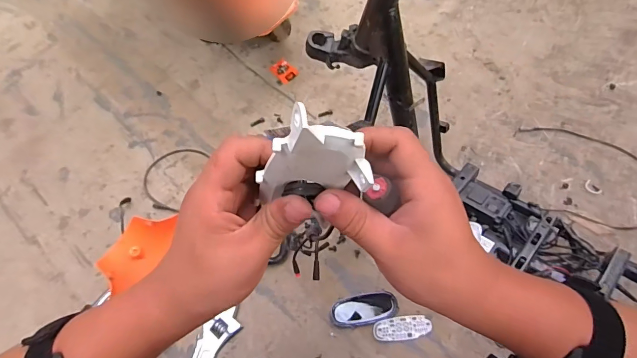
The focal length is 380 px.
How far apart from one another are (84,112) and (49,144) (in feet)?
0.387

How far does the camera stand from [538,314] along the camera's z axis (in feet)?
0.767

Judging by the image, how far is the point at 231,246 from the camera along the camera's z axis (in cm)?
24.0

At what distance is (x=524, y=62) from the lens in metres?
0.978

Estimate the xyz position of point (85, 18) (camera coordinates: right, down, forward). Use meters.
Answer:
(-0.719, -0.496, 1.210)

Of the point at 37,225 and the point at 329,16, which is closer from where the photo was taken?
the point at 37,225

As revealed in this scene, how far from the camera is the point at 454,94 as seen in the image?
3.130 feet

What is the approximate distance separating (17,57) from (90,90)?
0.293 meters

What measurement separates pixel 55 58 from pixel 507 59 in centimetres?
128.2

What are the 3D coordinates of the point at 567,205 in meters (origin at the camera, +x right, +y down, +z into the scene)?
(0.549, 0.058, 0.817)

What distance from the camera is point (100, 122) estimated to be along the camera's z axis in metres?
1.024

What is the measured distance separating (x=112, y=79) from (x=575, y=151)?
1212mm

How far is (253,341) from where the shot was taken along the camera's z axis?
74.8cm

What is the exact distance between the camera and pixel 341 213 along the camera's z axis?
23.6 cm

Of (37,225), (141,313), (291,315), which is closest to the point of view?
(141,313)

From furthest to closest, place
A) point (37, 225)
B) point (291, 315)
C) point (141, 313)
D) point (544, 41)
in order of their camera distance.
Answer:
point (544, 41) > point (37, 225) > point (291, 315) > point (141, 313)

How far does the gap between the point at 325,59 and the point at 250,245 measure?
48.9cm

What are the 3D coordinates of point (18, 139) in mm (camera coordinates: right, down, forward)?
(-777, -102, 1020)

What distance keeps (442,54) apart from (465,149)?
0.969ft

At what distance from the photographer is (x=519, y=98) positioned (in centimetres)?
93.4

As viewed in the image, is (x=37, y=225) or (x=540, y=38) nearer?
(x=37, y=225)

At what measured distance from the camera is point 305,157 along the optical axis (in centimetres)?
20.9
